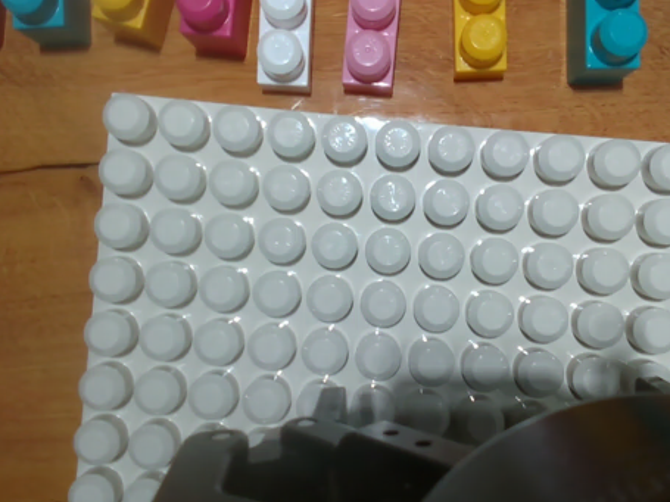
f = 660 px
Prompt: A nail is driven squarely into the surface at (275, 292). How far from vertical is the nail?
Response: 3°

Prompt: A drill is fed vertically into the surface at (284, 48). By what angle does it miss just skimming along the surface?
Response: 79°

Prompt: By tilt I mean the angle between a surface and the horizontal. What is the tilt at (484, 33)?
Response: 5°

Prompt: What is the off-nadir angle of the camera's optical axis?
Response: 4°

